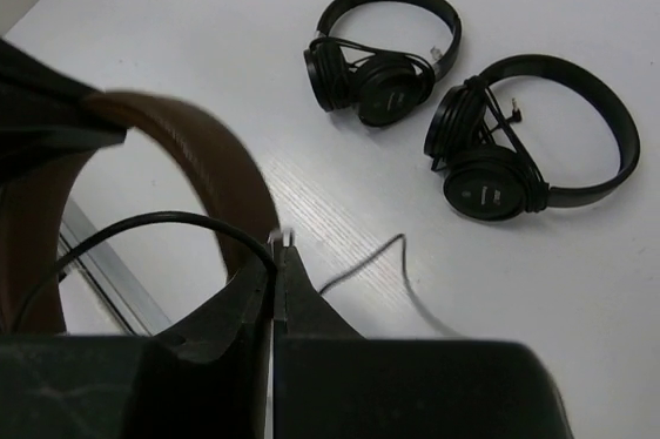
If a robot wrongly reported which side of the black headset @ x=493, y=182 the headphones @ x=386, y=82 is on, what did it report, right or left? right
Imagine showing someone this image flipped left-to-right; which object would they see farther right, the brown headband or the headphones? the brown headband
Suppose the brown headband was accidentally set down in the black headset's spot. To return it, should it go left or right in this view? left
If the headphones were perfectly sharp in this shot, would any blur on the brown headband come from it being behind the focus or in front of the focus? in front of the focus
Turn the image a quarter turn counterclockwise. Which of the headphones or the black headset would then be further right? the black headset
